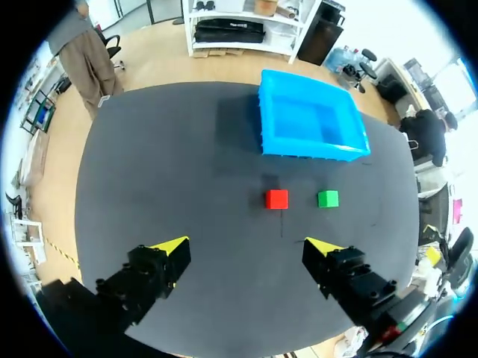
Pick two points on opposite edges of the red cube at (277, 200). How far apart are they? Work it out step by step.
Real size ≈ 3.1 cm
Edges: (277, 189), (277, 209)
Apparent size = 209 - 189 = 20 px
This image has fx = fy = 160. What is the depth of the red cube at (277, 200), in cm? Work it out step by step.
Depth = focal length · real size / apparent size = 160 · 3.1 / 20 = 24.8 cm
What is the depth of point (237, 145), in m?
0.285
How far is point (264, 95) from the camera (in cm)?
23.7
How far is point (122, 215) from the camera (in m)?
0.223
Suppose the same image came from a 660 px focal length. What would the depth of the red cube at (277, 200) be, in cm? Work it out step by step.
Depth = focal length · real size / apparent size = 660 · 3.1 / 20 = 102.3 cm
